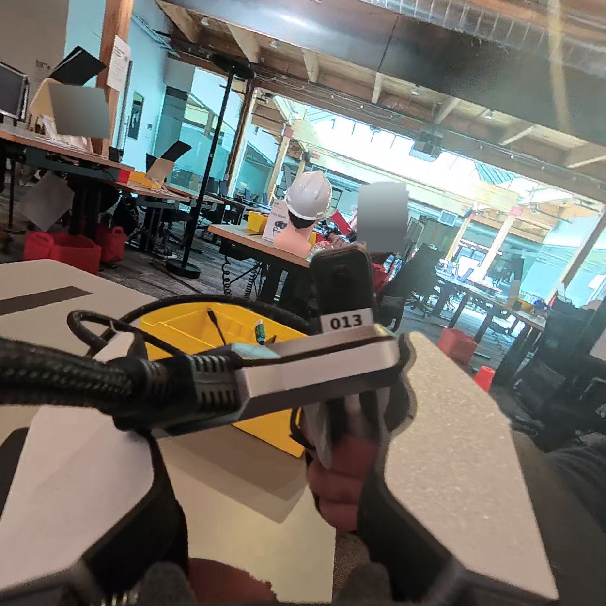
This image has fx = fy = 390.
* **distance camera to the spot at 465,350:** 182 in
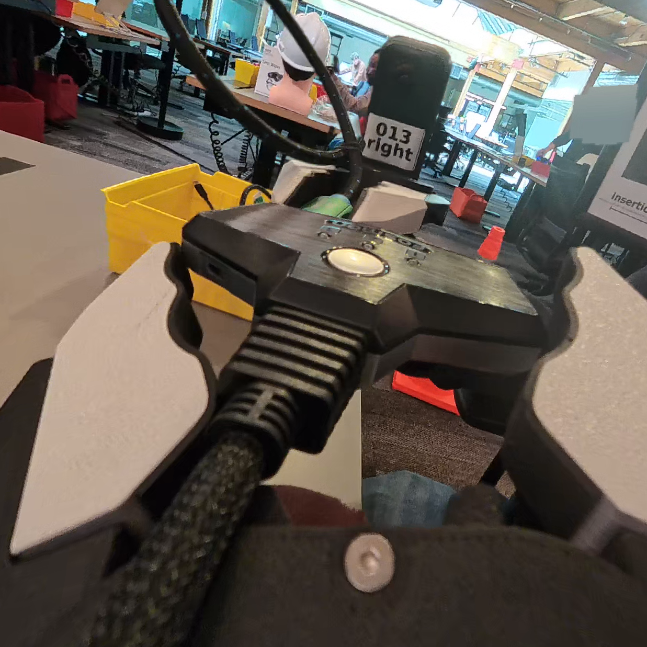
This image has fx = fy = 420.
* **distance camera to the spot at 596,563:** 2 in
